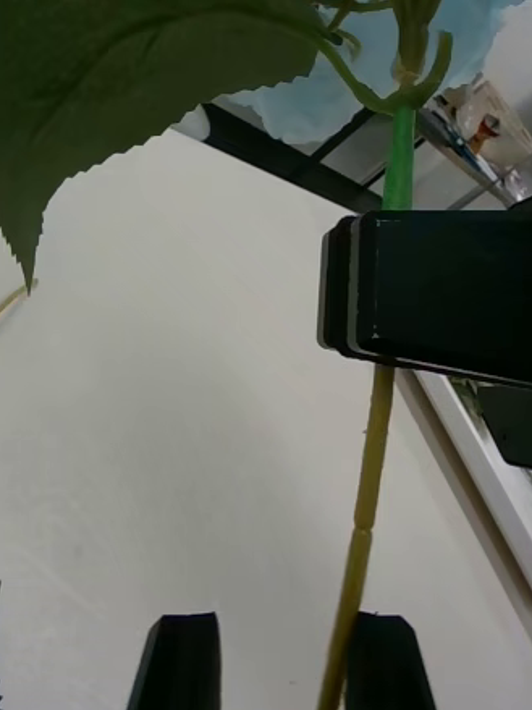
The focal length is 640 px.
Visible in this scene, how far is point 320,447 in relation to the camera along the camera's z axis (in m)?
0.467

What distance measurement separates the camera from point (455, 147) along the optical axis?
2169 millimetres

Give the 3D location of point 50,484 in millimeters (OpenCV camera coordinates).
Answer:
(-95, 57, 288)

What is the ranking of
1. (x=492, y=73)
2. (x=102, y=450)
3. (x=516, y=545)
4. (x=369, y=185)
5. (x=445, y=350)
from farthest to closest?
(x=369, y=185) > (x=492, y=73) > (x=516, y=545) > (x=102, y=450) > (x=445, y=350)

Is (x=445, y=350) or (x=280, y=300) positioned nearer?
(x=445, y=350)

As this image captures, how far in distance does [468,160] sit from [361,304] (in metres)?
2.383

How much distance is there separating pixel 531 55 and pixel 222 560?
3293mm

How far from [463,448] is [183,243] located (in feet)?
1.086

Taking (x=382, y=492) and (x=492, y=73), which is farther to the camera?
(x=492, y=73)

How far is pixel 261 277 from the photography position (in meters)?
0.542

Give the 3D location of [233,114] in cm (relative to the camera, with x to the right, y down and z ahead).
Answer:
(-13.8, -102.9, 264.9)

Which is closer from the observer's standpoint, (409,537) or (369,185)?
(409,537)

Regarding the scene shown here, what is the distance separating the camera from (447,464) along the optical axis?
0.615 meters

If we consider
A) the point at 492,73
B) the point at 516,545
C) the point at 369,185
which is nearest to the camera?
the point at 516,545

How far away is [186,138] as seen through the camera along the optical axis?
0.581 meters

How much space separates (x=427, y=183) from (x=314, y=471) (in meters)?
3.557

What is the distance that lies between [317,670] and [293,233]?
418 millimetres

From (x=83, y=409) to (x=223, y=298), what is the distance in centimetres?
18.1

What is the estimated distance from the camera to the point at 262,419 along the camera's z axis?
1.420 ft

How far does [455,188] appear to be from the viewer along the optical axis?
3816 millimetres

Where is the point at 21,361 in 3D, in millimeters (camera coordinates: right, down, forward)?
(-119, 3, 312)

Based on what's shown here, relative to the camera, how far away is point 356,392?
21.98 inches

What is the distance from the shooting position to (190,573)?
31.9 cm
